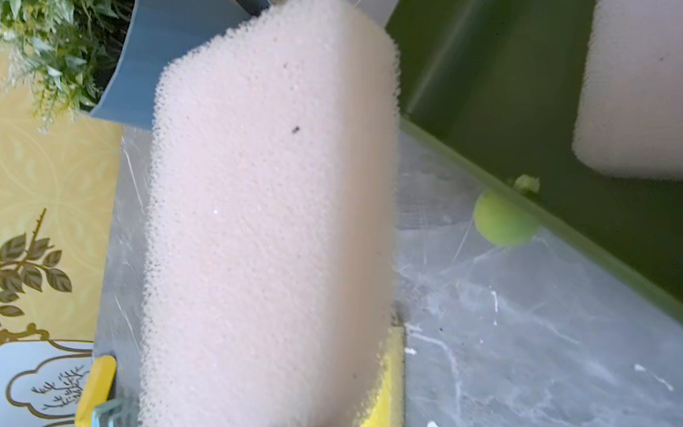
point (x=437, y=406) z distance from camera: 22.4 cm.
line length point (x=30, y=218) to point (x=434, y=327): 56.8 cm.
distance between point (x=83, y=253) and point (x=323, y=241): 62.3 cm.
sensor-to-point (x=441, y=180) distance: 24.2 cm.
